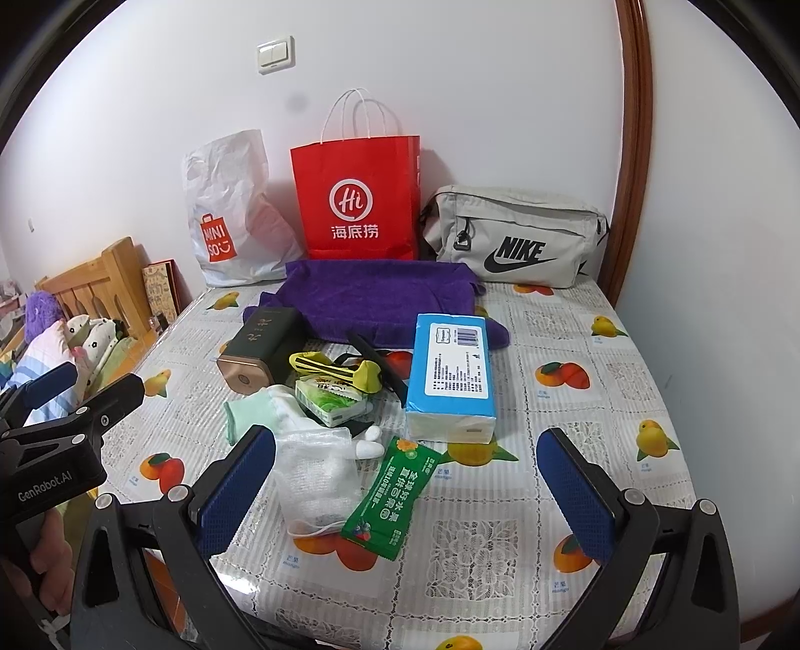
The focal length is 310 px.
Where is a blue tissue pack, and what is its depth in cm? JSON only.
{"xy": [451, 393], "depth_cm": 29.8}
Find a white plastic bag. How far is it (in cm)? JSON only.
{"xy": [243, 242], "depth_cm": 51.3}
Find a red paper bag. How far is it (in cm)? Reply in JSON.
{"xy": [356, 186], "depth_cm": 50.9}
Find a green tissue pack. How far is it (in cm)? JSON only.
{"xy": [379, 524], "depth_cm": 24.2}
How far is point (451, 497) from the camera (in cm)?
26.6
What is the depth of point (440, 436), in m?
0.310
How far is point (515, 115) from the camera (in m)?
0.489
